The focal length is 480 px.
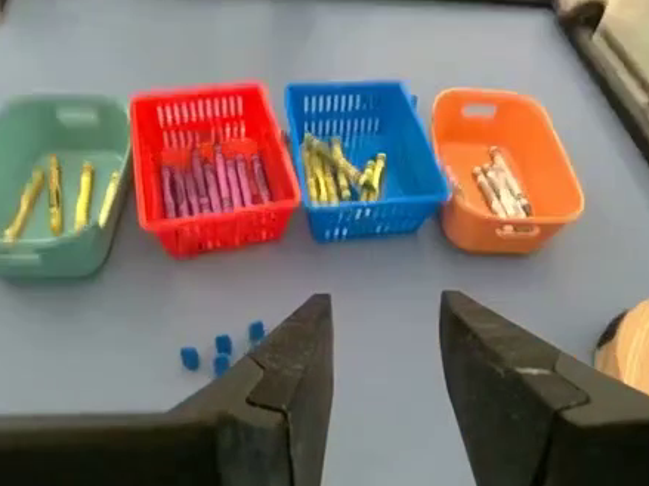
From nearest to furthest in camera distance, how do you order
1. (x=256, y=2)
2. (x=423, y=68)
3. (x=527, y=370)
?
(x=527, y=370) → (x=423, y=68) → (x=256, y=2)

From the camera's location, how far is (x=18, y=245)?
1.013 ft

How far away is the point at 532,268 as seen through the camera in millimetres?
395

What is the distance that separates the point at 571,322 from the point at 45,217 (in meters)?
0.421

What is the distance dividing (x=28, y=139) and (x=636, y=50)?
9.388ft

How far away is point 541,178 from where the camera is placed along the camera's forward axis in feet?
1.379

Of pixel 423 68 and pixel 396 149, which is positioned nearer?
pixel 396 149

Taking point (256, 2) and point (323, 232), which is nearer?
point (323, 232)

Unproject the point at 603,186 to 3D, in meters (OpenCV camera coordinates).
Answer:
(0.275, -0.055, 0.463)

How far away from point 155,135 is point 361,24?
0.331 metres

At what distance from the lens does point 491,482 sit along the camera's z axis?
79 millimetres

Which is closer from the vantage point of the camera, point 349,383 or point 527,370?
point 527,370

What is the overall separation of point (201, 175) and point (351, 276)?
16.0 cm

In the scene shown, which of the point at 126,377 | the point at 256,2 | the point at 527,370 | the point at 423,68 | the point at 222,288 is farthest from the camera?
the point at 256,2

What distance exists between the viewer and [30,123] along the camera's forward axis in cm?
40.5

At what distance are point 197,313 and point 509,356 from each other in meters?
0.304

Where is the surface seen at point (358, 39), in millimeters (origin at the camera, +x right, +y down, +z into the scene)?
(42, -253, 596)

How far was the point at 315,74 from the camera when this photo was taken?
0.542 metres

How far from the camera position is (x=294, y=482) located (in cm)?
6.6

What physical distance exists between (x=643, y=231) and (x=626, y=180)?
66 mm

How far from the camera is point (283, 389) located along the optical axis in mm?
65

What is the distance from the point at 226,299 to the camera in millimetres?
359

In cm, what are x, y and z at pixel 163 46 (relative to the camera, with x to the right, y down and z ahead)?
(-18.4, -22.5, 55.6)
